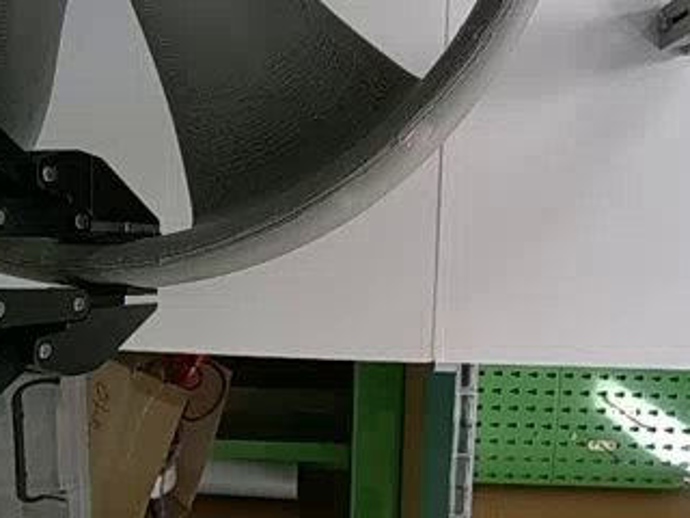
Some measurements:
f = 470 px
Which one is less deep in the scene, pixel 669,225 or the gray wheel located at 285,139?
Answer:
The gray wheel located at 285,139.
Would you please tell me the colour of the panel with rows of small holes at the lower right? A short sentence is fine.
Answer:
The panel with rows of small holes is green.
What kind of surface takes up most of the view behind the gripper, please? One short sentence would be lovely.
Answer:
It is a smooth, flat white surface with a thin seam running across it.
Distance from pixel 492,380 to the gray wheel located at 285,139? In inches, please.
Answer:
About 51.8 inches.
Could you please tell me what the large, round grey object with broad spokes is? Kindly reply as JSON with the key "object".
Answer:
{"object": "wheel"}
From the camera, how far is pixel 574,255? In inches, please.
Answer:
About 15.9 inches.
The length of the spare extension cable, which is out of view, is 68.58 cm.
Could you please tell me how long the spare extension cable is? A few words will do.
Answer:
68.58 cm long
